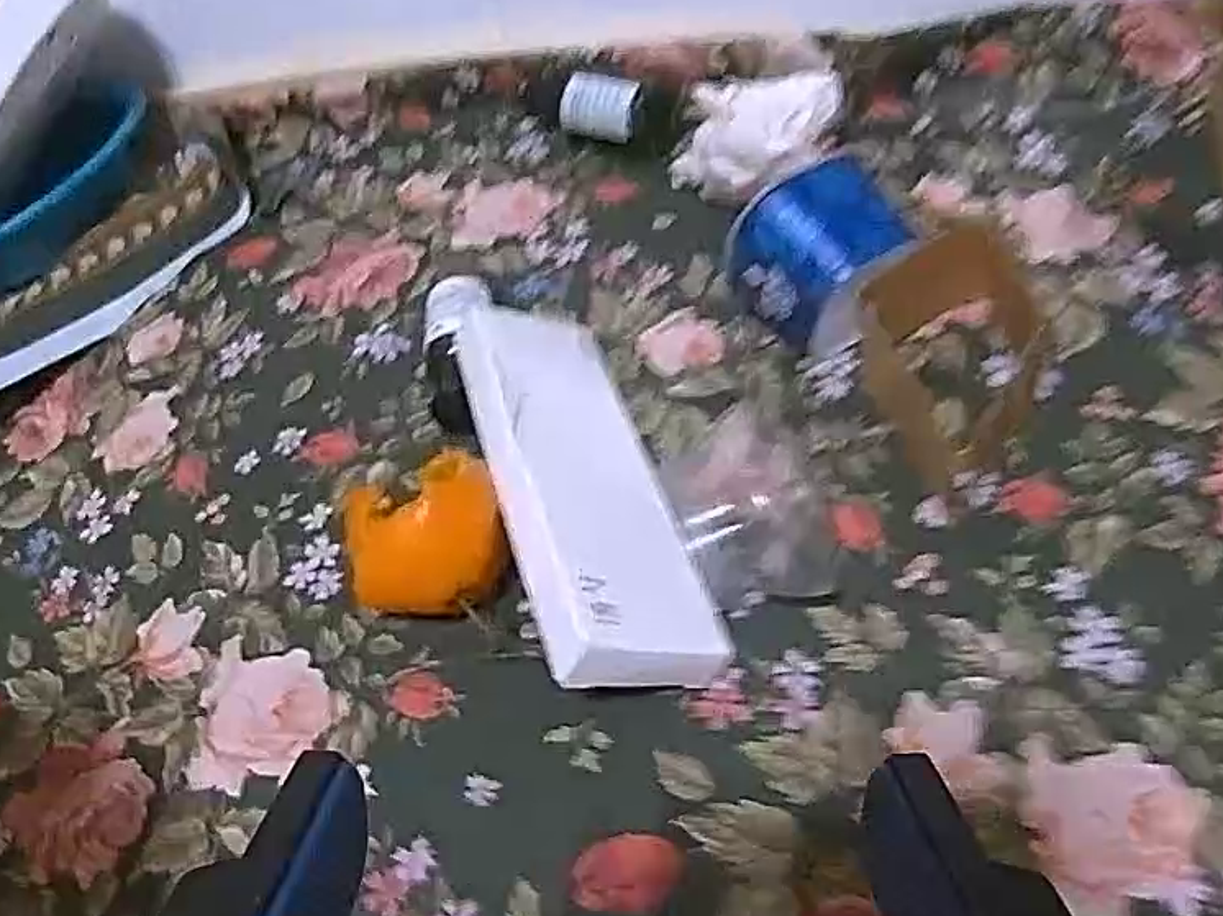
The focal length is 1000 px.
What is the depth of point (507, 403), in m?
0.319
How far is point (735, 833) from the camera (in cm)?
25.9
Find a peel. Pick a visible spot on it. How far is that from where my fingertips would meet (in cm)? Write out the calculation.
Where the fingertips would meet: at (615, 803), depth ≈ 12.9 cm
Peel: at (425, 531), depth ≈ 29.8 cm
Ahead = object depth − fingertip depth = 29.8 − 12.9 = 16.9 cm
Right of the fingertips ≈ -5.6 cm
Down from the fingertips ≈ -3.5 cm
Total distance = √(ahead² + right² + down²) = √(16.9² + (-5.6)² + (-3.5)²) = 18.1 cm
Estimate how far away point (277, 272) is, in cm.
46.4
